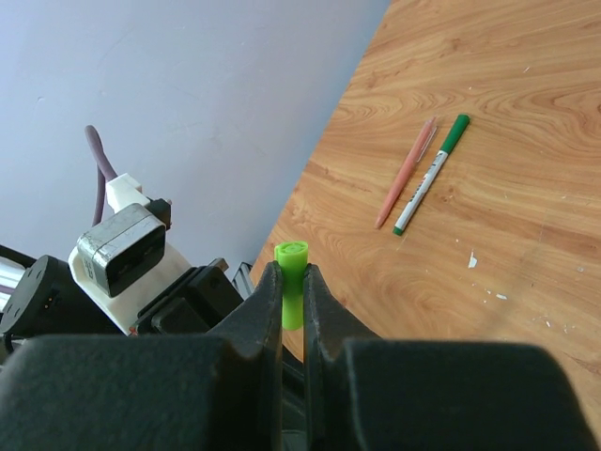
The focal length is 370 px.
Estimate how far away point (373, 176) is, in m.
0.50
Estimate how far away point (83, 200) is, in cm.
69.2
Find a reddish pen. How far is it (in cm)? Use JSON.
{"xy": [428, 129], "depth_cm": 41.2}
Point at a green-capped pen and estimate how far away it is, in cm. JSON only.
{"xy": [462, 121], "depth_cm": 37.3}
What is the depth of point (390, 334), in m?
0.35
